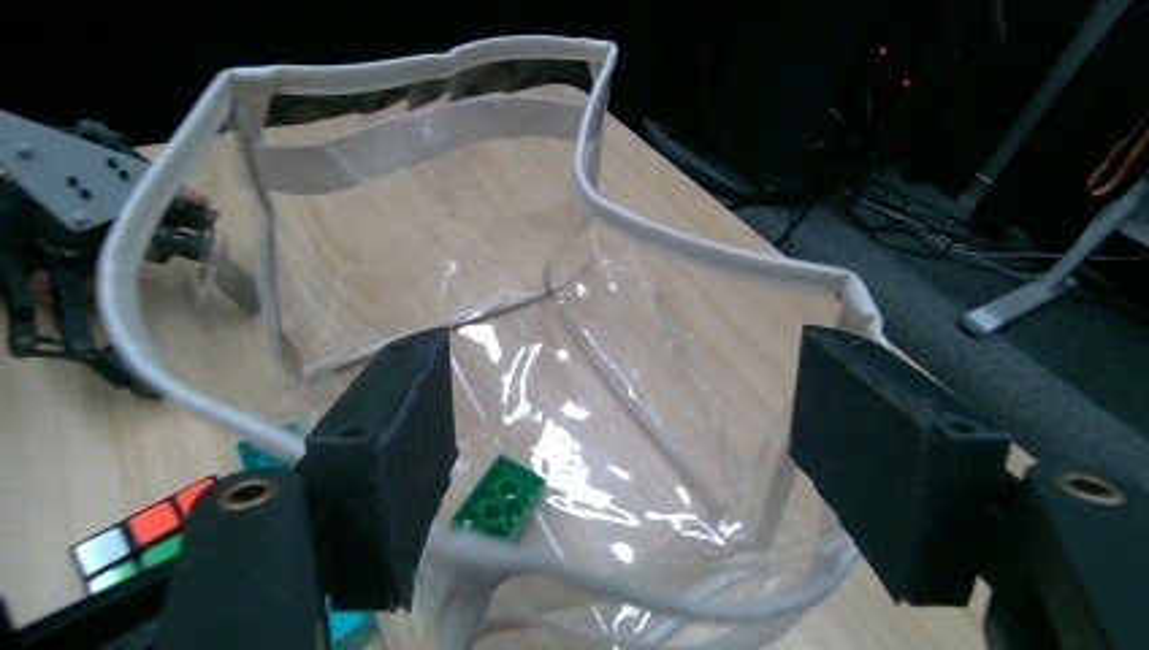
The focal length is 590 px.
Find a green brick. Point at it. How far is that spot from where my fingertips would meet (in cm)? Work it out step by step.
Where the fingertips would meet: at (620, 359), depth: about 11.2 cm
Green brick: at (499, 496), depth: about 31.7 cm
Ahead = object depth - fingertip depth = 31.7 - 11.2 = 20.5 cm
Right of the fingertips: about -4.8 cm
Down from the fingertips: about 8.6 cm
Distance = sqrt(ahead^2 + right^2 + down^2) = sqrt(20.5^2 + (-4.8)^2 + 8.6^2) = 22.7 cm
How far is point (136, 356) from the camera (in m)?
0.14
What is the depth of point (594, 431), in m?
0.38
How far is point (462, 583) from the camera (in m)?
0.11
